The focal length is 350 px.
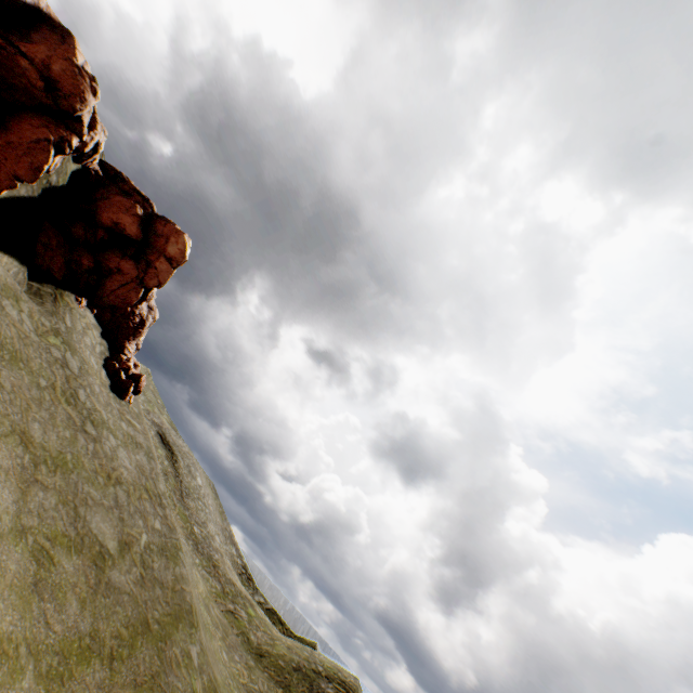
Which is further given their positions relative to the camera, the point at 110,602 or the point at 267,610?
the point at 267,610

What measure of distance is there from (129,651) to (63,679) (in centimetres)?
348

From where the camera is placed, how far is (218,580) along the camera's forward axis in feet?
107

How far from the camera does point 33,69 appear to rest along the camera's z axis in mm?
13891

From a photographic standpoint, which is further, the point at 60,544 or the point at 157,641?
the point at 157,641

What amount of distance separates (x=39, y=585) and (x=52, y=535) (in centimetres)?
175

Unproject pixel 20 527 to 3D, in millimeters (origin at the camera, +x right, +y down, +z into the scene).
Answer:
(-9488, 5271, 10070)

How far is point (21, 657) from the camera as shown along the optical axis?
826 cm

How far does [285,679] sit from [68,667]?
25.5 metres

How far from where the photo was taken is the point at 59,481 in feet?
42.1

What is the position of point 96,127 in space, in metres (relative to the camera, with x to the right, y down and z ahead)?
(-13.48, -11.85, 18.72)

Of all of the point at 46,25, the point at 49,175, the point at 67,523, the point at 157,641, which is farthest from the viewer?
the point at 49,175

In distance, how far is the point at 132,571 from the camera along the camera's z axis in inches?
578

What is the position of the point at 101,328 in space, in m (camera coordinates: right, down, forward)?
(-16.25, -1.18, 22.95)

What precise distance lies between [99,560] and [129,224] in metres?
19.1

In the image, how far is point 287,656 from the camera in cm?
3025

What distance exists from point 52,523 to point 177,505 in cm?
2723

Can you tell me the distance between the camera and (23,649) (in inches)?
332

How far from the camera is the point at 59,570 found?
36.2ft

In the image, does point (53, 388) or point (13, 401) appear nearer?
point (13, 401)

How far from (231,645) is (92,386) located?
22.3 m

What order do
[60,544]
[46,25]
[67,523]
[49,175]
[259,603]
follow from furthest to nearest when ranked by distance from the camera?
[259,603], [49,175], [46,25], [67,523], [60,544]

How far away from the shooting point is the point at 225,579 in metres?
33.8
